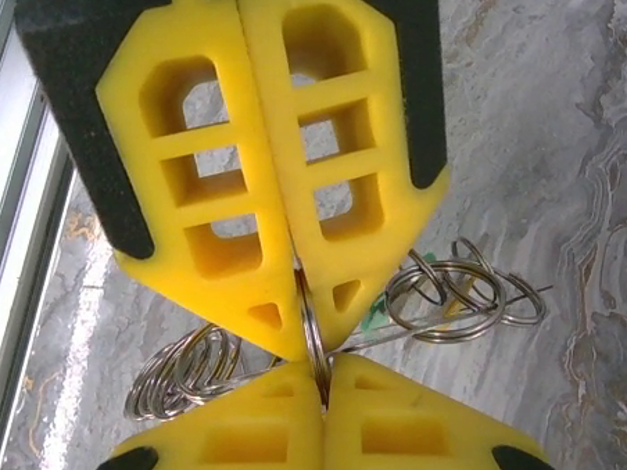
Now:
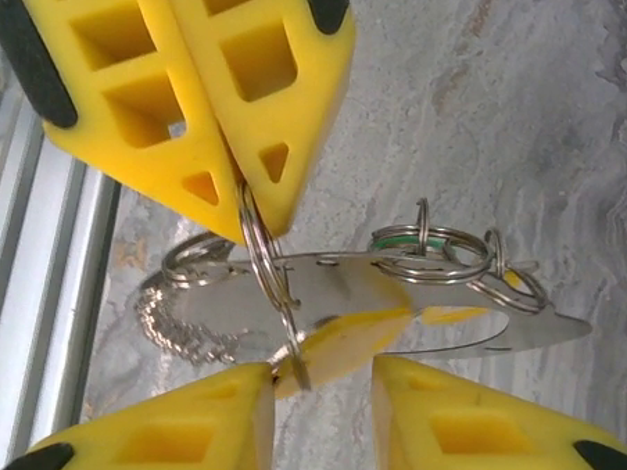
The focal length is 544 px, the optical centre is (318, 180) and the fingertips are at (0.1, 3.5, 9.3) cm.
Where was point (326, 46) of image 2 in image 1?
[417, 199]
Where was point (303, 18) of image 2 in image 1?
[400, 174]
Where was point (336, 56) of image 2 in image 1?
[423, 207]
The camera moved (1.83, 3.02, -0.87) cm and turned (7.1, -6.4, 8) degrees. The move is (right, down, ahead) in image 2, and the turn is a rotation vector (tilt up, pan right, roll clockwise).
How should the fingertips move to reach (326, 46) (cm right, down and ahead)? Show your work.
Same point in image 1: (417, 199)
Lens distortion: small
Corrected for the turn = (417, 199) rotated by (-7.1, 6.4, -8) degrees = (489, 250)
Disparity in y = 250 - 46 = 204 px
Pixels from centre = 250 - 180 = 70 px
Depth = (focal length * move down - pixels from centre * move ahead) / disparity = (544 * 3.02 - 70 * (-0.87)) / 204 = (1642.88 - (-60.9)) / 204 = 1703.78 / 204 = 8.4 cm
Right of the camera = (x - centre x) * depth / focal length = (326 - 318) * 8.4 / 544 = 0.1 cm
Down from the camera = (y - centre y) * depth / focal length = (46 - 180) * 8.4 / 544 = -2.1 cm
From the fingertips = (right, down, depth) - fingertips = (0.1, -2.1, 8.4) - (0.1, 3.5, 9.3) = (0.0, -5.6, -0.9) cm
If I closed now, would that point be between the fingertips? no
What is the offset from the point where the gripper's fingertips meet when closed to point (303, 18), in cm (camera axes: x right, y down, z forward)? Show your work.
Same point in image 1: (400, 174)
Lens distortion: small
Corrected for the turn = (400, 174) rotated by (-7.1, 6.4, -8) degrees = (467, 226)
Disparity in y = 226 - 18 = 208 px
Pixels from centre = 226 - 180 = 46 px
Depth = (focal length * move down - pixels from centre * move ahead) / disparity = (544 * 3.02 - 46 * (-0.87)) / 208 = (1642.88 - (-40.02)) / 208 = 1682.9 / 208 = 8.1 cm
Right of the camera = (x - centre x) * depth / focal length = (303 - 318) * 8.1 / 544 = -0.2 cm
Down from the camera = (y - centre y) * depth / focal length = (18 - 180) * 8.1 / 544 = -2.4 cm
From the fingertips = (right, down, depth) - fingertips = (-0.2, -2.4, 8.1) - (0.1, 3.5, 9.3) = (-0.3, -5.9, -1.2) cm
If I closed now, would that point be between the fingertips? no
